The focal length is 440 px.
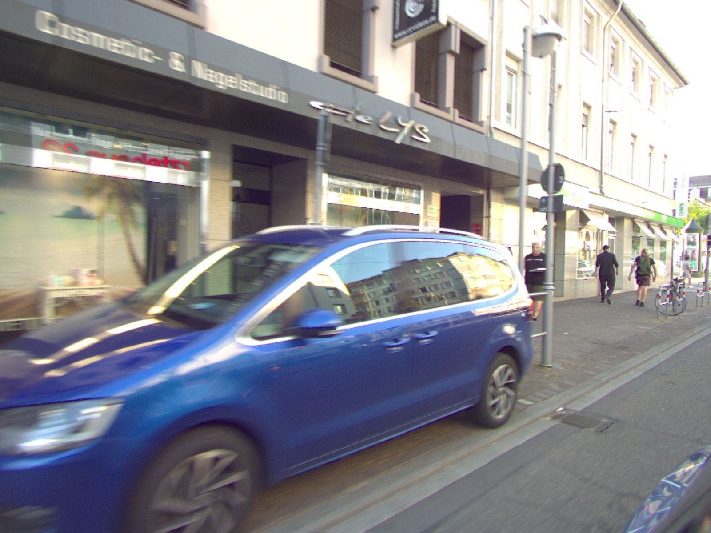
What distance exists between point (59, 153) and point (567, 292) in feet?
50.5

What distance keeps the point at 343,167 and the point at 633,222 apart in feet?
56.1

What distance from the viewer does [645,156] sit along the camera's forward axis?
21855 millimetres

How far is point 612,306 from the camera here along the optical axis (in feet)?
45.4

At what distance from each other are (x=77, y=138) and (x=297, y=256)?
432 cm

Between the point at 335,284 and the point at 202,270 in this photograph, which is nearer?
the point at 202,270

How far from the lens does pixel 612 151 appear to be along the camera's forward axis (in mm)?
19499

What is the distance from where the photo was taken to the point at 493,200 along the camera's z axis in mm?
12094

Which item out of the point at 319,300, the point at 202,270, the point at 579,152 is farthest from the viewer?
the point at 579,152

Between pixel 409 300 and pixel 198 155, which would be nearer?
pixel 409 300

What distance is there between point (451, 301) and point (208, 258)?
6.38 feet

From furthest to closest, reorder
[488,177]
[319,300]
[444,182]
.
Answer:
[488,177], [444,182], [319,300]

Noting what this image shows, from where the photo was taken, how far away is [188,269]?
3418 mm

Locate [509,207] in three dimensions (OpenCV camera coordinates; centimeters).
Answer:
(432, -160, 1282)

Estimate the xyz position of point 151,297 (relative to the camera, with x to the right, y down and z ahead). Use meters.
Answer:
(-1.44, 0.21, 3.01)

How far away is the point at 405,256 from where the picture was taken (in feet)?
10.4

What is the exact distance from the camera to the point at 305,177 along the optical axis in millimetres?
7656

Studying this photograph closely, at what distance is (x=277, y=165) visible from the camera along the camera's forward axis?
830cm

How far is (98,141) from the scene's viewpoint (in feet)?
18.9

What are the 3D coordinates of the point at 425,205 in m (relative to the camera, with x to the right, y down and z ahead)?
(1.53, -1.31, 10.01)

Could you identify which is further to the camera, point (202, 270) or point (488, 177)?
point (488, 177)

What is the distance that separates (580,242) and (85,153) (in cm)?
1589

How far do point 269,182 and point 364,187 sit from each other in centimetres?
213
